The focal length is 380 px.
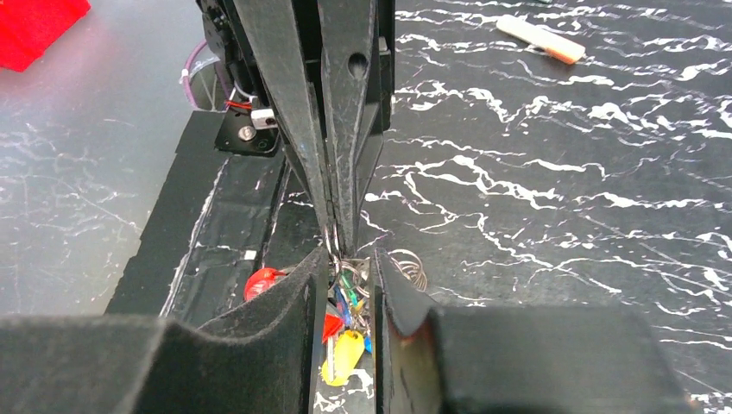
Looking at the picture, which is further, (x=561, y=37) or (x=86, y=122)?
(x=561, y=37)

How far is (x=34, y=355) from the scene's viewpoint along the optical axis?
0.102ft

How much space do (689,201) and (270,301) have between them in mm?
459

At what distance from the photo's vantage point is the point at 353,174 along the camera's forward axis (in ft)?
0.512

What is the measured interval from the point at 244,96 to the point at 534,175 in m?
0.335

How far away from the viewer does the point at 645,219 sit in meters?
0.370

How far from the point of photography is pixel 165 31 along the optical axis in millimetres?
520

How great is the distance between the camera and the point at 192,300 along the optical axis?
33.5 cm

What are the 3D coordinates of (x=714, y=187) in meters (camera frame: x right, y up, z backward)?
(0.363, 0.024, -0.387)

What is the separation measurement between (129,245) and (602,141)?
0.510 m

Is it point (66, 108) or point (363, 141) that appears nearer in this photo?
point (363, 141)

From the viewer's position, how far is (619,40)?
50.1cm

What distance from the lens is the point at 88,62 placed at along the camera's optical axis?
491 millimetres

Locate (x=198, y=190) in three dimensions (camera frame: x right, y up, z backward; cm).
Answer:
(-17.6, 2.2, -38.9)

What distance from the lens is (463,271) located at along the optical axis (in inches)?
13.59

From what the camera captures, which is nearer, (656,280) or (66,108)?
(656,280)

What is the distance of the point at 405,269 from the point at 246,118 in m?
0.251
